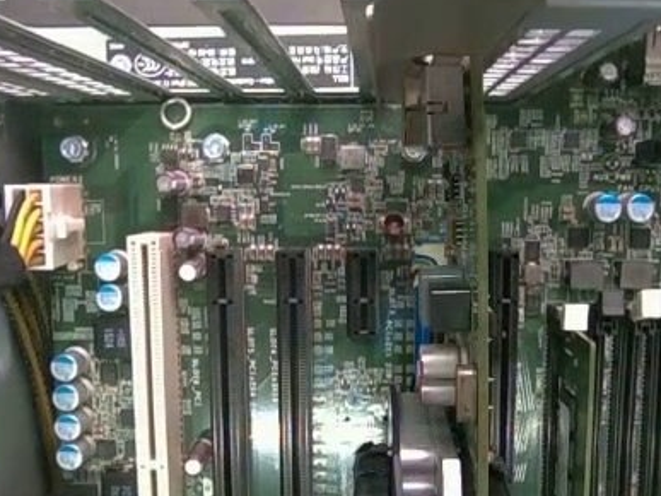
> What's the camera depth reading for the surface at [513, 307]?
192 mm.
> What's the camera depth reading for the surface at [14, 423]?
201 mm.
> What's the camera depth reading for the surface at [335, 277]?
203 mm.
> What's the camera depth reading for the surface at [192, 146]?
202 mm.
